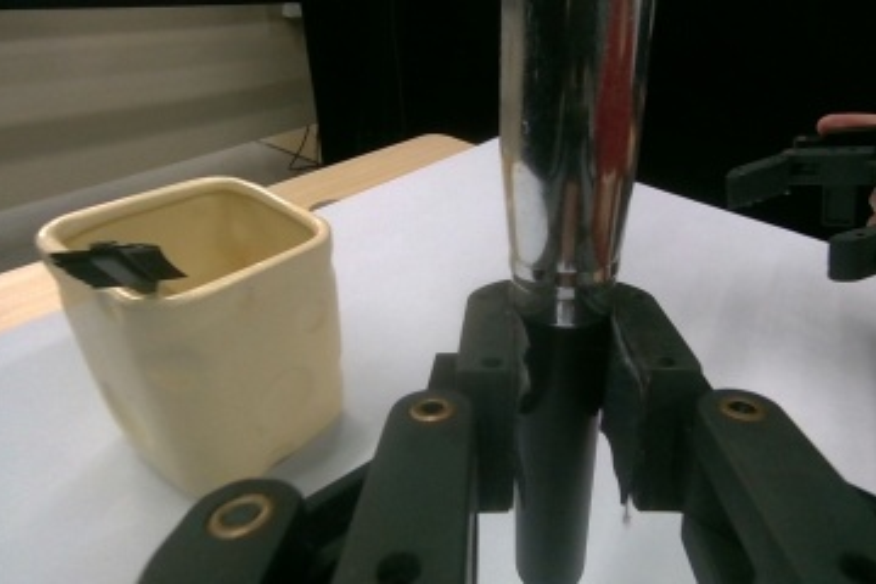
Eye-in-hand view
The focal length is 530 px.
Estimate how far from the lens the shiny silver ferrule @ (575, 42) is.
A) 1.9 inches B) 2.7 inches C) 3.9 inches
B

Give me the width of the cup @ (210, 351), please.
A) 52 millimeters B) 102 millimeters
B

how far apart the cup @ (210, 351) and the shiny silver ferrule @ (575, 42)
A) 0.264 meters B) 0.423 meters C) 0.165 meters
C

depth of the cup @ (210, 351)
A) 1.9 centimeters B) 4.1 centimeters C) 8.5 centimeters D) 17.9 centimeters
D

